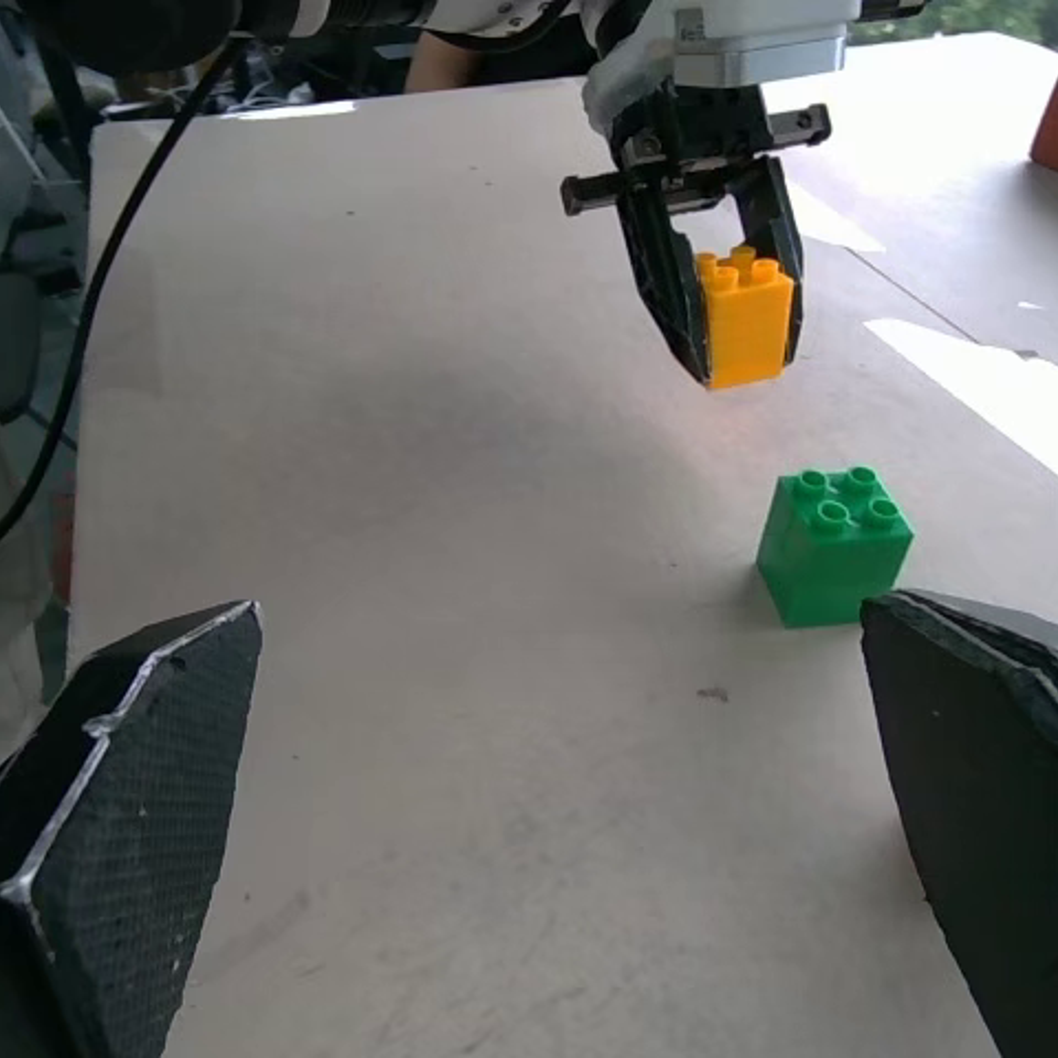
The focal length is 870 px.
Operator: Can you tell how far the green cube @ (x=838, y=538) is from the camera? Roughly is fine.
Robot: About 24 cm
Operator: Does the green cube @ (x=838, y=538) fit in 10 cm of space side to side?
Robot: Yes
